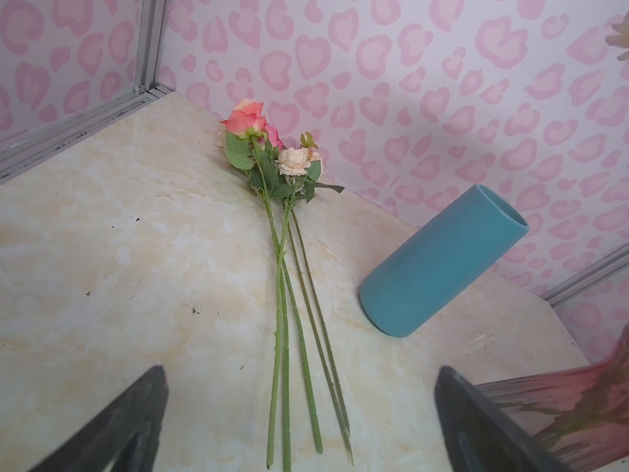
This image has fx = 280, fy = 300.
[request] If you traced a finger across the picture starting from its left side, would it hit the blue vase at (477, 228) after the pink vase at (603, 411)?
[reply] no
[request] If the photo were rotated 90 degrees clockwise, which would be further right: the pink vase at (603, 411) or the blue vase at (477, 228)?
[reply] the blue vase
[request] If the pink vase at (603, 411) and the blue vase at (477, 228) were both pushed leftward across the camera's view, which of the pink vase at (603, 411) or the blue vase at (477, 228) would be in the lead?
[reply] the blue vase
